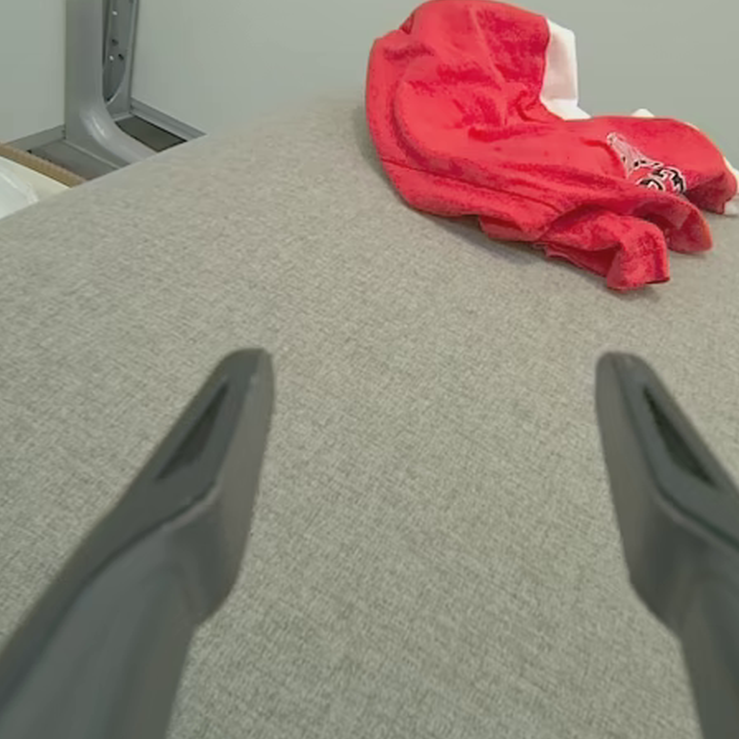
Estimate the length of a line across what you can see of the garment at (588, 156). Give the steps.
True span ≈ 22.3 cm
Edge pixels: (367, 67), (725, 212)
Span in the image = √((725 - 367)² + (212 - 67)²) = 386 px
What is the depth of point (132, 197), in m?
0.343
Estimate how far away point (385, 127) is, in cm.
40.2
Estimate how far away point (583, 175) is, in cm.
35.2
